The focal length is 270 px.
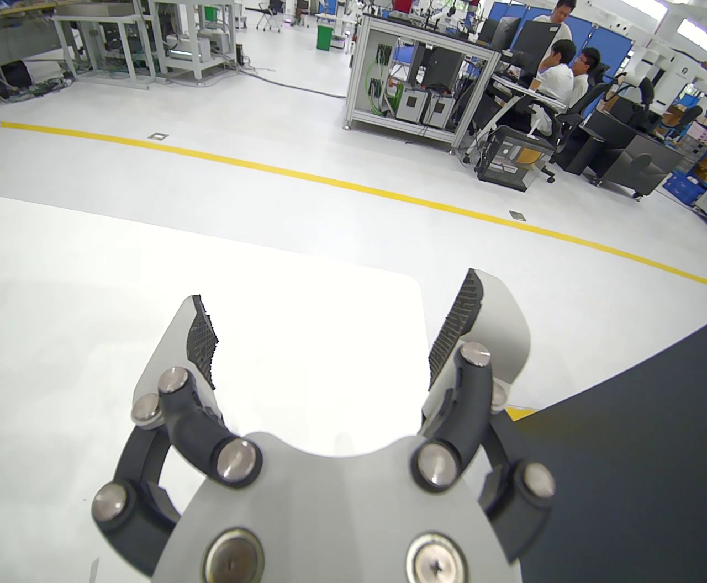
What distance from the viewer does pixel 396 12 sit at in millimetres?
2098

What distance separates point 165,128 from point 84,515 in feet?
8.773

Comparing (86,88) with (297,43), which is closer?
(86,88)

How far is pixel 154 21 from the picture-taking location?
8.200 feet

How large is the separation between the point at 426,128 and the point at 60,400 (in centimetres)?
296.0

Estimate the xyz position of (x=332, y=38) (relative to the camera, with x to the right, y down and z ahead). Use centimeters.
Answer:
(-22.0, -511.8, 521.3)

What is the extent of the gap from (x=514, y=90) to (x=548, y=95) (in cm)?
45.9

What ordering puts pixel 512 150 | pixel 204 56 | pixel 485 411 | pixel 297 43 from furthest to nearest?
pixel 297 43, pixel 204 56, pixel 512 150, pixel 485 411

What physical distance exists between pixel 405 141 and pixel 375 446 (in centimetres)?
295.5

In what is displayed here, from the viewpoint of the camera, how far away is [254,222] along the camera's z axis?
4.969 feet

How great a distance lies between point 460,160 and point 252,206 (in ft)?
6.985

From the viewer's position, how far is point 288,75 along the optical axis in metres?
3.508

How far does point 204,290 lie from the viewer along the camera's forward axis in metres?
0.385

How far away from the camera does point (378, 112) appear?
248.5 cm

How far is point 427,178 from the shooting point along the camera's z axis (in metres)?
2.198

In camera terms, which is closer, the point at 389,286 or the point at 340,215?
the point at 389,286

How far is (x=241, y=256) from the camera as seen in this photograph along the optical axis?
43.9 cm

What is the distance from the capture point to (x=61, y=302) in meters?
0.337

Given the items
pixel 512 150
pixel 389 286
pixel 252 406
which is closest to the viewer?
pixel 252 406

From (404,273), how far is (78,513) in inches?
54.23

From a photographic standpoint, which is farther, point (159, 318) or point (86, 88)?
point (86, 88)

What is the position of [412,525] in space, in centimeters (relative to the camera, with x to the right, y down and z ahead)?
(1.4, 4.6, 4.9)

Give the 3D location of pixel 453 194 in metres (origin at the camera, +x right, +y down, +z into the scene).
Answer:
(0.887, -0.731, 2.103)
